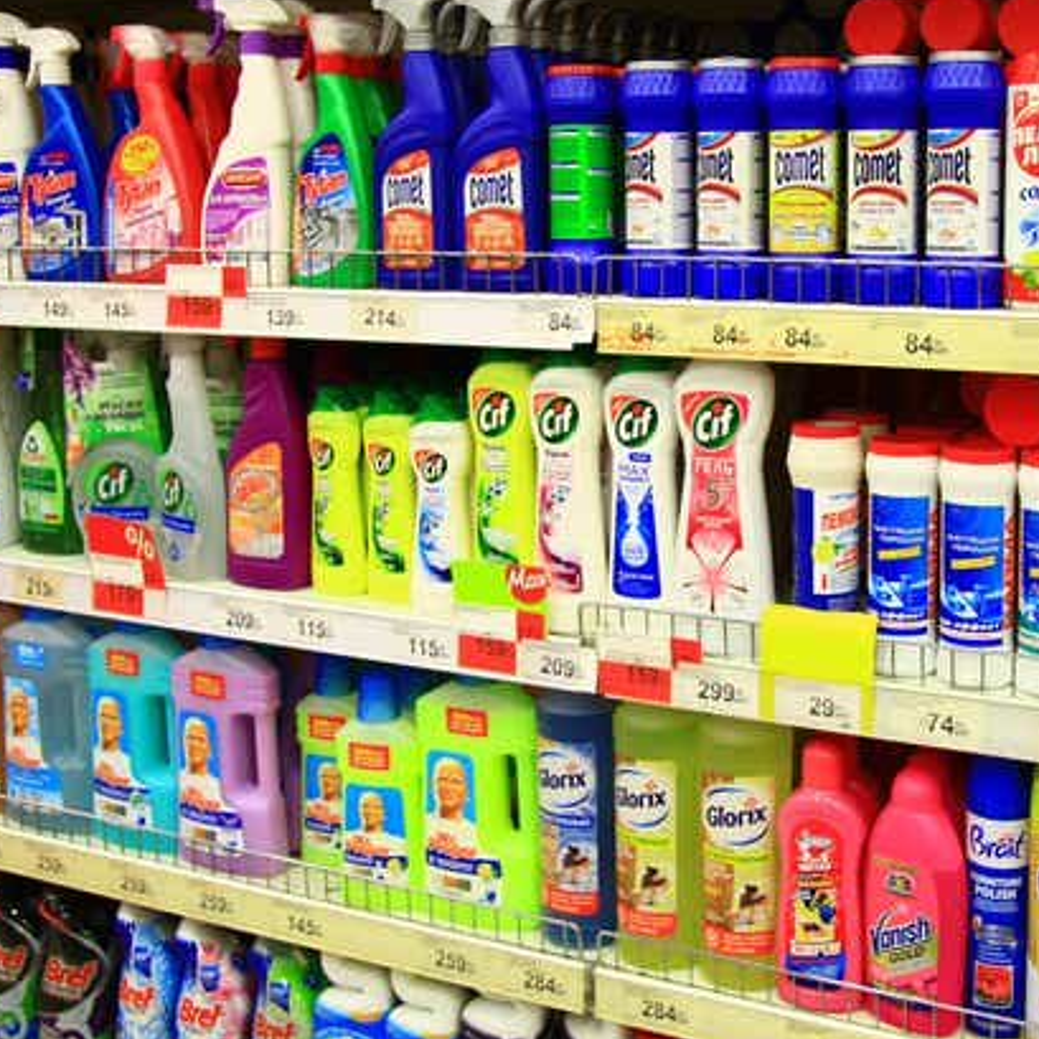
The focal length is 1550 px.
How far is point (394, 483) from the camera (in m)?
1.98
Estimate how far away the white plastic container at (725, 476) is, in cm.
174.0
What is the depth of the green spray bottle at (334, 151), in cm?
196.1
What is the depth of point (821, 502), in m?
1.68
